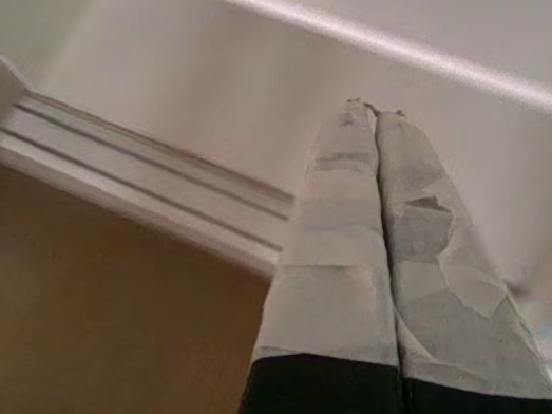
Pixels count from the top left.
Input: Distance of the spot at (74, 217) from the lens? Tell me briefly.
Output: Maybe 1.049 m.
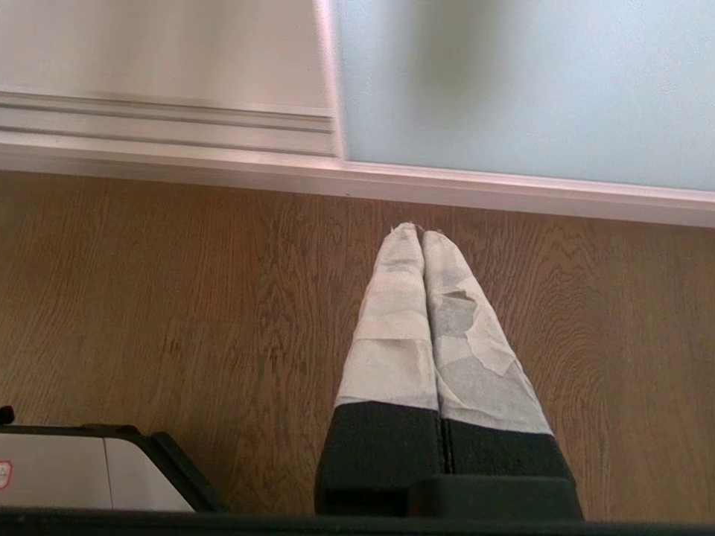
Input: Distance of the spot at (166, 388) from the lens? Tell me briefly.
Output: Maybe 0.723 m.
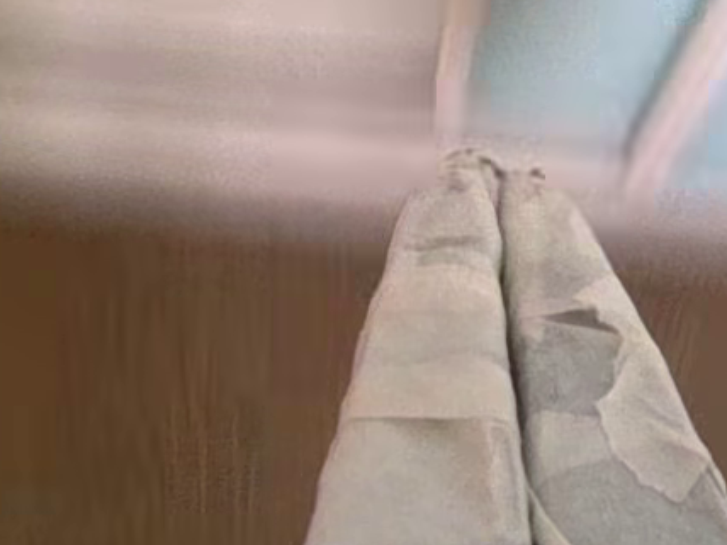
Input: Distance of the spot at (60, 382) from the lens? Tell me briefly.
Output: Maybe 0.858 m.
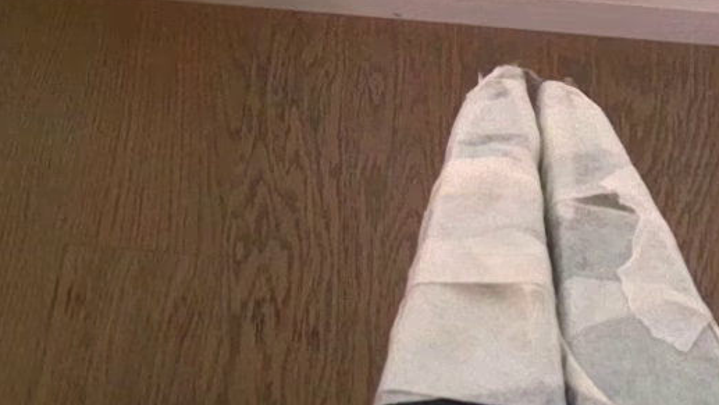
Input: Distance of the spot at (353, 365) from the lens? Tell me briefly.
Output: Maybe 0.738 m.
